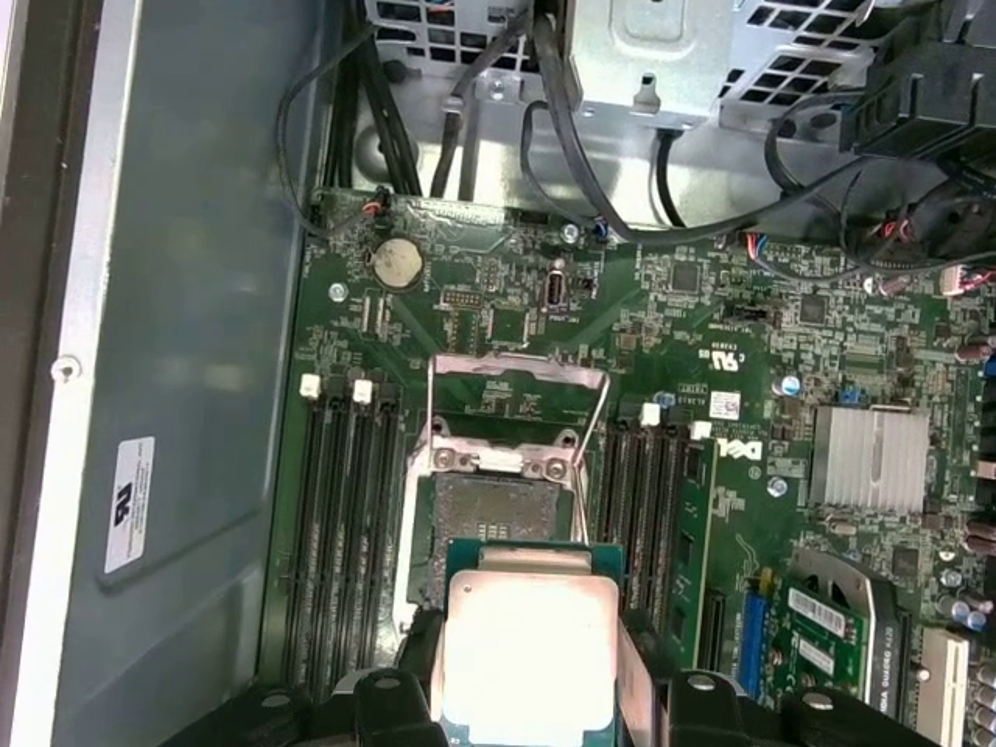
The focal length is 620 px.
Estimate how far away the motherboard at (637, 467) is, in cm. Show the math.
Actual span ≈ 30.4 cm
Edge pixels: (280, 441), (980, 493)
Apparent span = sqrt((980 - 280)^2 + (493 - 441)^2) = 702 px
Depth = focal length * actual span / apparent span = 620 * 30.4 / 702 = 26.8 cm
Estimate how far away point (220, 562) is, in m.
0.206
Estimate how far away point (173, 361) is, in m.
0.160
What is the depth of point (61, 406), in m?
0.106
